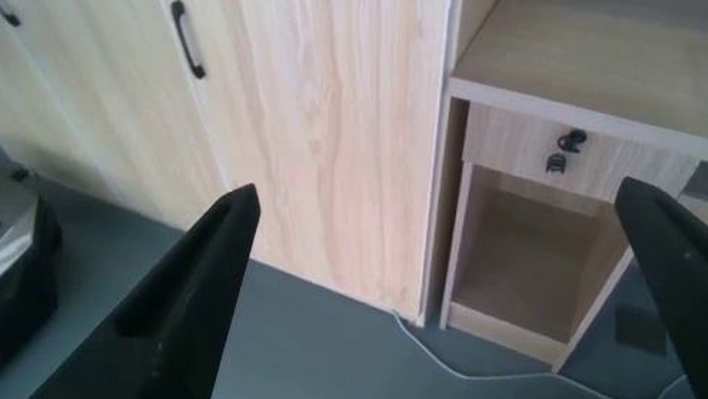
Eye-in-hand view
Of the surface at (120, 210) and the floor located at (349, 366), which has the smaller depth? The floor located at (349, 366)
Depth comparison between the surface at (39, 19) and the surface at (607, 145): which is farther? The surface at (39, 19)
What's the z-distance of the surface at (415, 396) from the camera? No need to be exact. 911mm
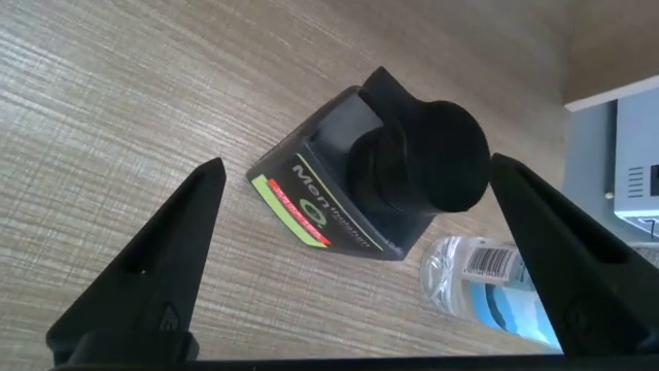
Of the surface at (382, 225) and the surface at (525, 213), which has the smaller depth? The surface at (525, 213)
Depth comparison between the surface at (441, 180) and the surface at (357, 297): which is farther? The surface at (357, 297)
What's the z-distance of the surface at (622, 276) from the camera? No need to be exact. 70mm
